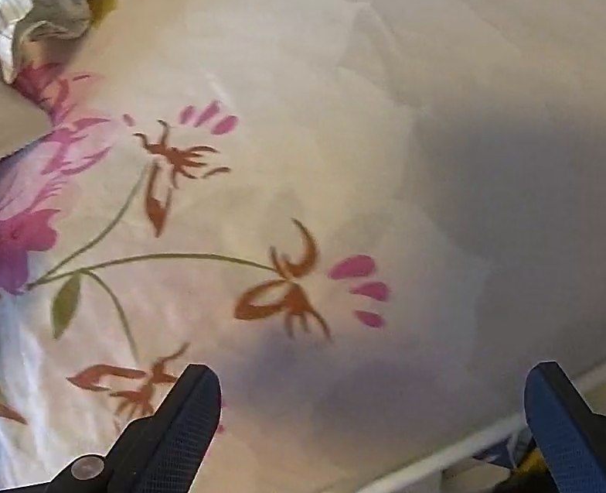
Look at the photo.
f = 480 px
the point at [128, 234] depth (from camera):
17.2 centimeters
the point at [271, 409]/the point at [28, 102] farther from lens:
the point at [28, 102]
distant one of the point at [103, 111], the point at [282, 428]:
the point at [103, 111]
estimated depth of the point at [88, 247]:
17.5 centimeters
depth reading for the point at [228, 347]:
15.3 centimeters
